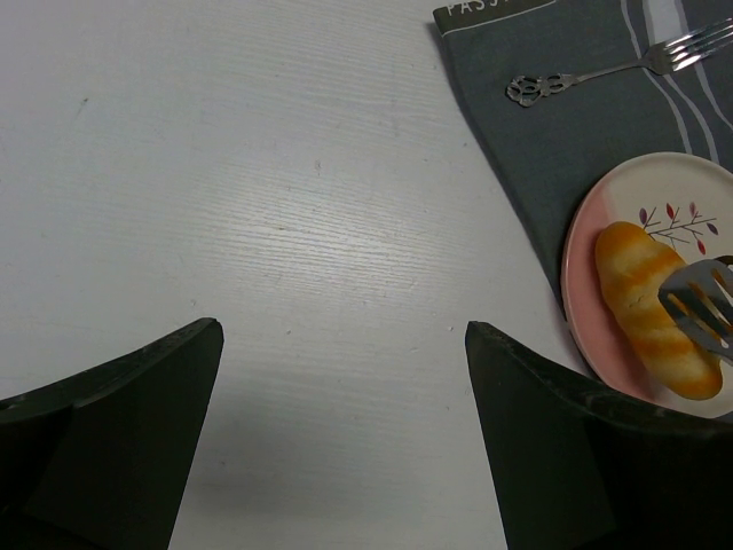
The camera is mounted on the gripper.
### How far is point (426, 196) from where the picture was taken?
The depth is 327 millimetres.

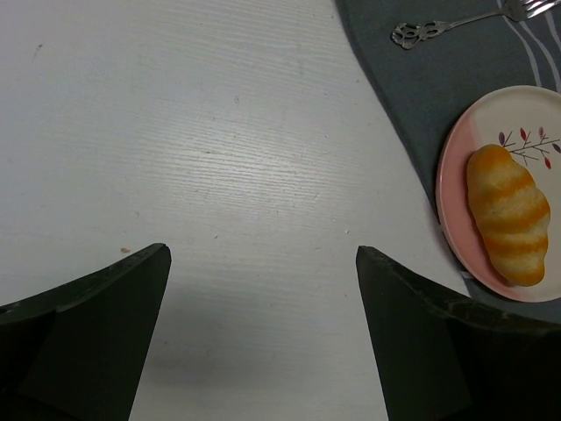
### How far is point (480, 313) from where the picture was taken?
The depth is 76 millimetres.

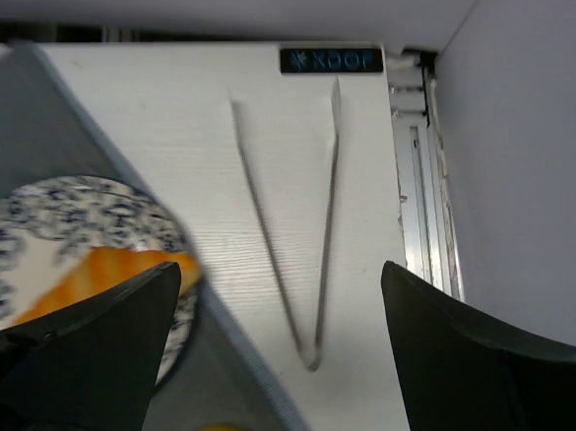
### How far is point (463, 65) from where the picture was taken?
The depth is 368 millimetres.

